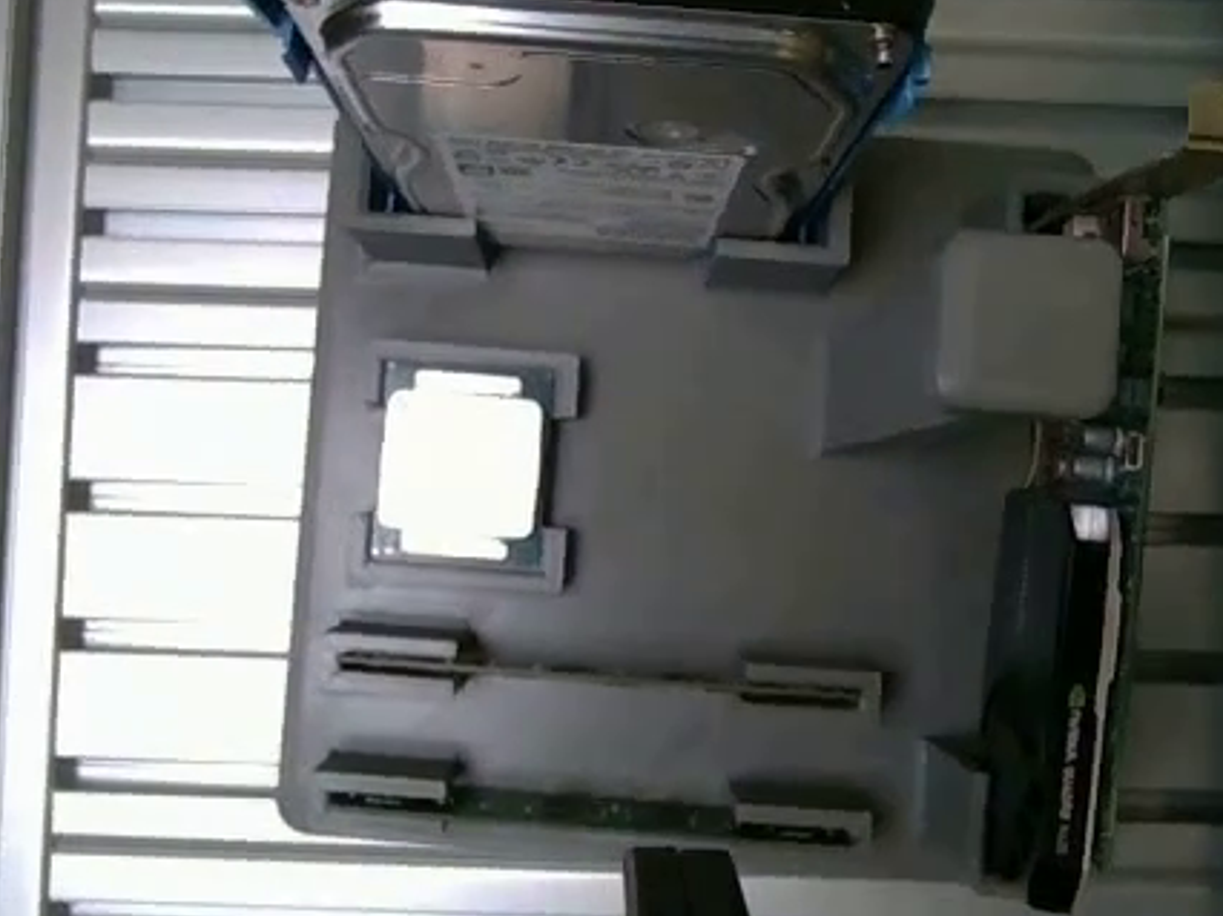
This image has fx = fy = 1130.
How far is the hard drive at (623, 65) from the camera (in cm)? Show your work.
Actual size ~ 11.1 cm
Opposite edges: (268, 21), (915, 102)
Apparent size = sqrt((915 - 268)**2 + (102 - 21)**2) = 652 px
Depth = focal length * actual size / apparent size = 1130 * 11.1 / 652 = 19.2 cm
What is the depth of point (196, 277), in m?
0.328
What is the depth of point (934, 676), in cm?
31.3
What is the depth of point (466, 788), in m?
0.309
